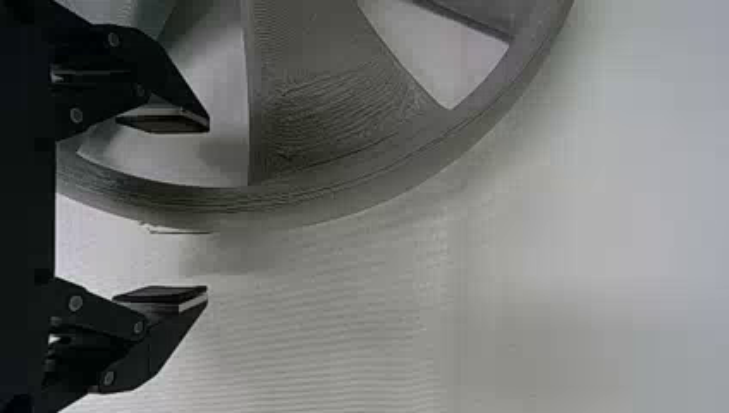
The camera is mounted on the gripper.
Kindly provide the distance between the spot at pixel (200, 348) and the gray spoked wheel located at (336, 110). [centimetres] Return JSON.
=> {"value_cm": 13.1}
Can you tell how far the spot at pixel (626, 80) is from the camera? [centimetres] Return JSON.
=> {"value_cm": 19.5}
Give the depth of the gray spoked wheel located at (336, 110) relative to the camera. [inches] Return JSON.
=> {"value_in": 7.3}
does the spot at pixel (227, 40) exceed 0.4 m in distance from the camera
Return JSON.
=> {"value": false}
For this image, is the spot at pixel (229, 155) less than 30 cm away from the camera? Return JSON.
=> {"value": true}
